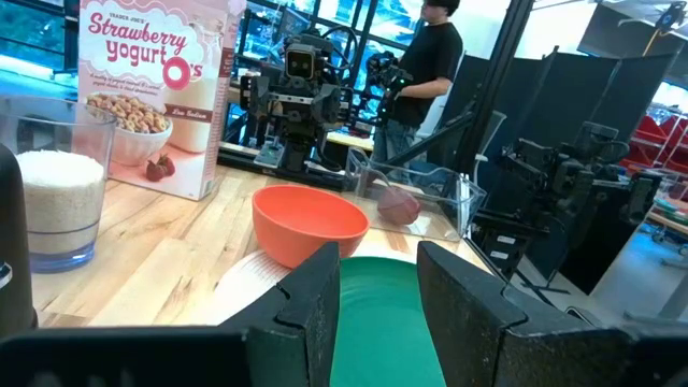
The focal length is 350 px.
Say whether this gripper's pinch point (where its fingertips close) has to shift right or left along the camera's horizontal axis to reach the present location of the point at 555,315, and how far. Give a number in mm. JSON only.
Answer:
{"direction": "right", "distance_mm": 27}

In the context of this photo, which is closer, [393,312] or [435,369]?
[435,369]

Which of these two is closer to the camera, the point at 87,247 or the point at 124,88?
the point at 87,247

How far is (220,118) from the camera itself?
53.2 cm

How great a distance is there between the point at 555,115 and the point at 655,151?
9.277 feet

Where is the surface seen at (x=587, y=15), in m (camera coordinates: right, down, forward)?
(2.525, -1.908, 3.619)

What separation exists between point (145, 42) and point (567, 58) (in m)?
3.71

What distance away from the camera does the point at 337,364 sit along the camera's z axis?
0.31m

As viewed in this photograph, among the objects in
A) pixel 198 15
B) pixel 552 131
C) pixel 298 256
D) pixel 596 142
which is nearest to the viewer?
pixel 298 256

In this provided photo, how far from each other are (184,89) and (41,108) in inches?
8.27

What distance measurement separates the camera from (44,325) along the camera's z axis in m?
0.28

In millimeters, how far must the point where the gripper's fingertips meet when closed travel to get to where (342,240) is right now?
280

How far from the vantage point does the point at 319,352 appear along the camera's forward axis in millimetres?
70

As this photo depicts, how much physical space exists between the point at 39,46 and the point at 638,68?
18.661 feet

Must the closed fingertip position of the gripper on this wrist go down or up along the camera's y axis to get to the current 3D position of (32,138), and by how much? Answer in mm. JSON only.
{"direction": "up", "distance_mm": 67}

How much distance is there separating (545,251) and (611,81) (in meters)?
1.49

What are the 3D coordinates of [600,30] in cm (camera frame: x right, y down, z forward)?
(273.1, -179.7, 371.5)

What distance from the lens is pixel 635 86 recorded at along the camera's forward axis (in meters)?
2.56

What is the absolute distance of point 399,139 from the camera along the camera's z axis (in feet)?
7.54

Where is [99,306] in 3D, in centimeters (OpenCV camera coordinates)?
(-22.3, 9.9, 30.9)

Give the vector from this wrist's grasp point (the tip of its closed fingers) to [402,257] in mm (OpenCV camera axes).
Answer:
(79, 79, 454)

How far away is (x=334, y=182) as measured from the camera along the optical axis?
0.77 meters

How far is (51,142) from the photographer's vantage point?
289 mm

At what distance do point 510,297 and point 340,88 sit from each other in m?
0.53

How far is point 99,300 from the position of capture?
31.5 cm

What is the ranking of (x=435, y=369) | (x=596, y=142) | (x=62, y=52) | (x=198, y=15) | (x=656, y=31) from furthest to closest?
(x=62, y=52) → (x=656, y=31) → (x=596, y=142) → (x=198, y=15) → (x=435, y=369)

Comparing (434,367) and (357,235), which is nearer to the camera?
(434,367)
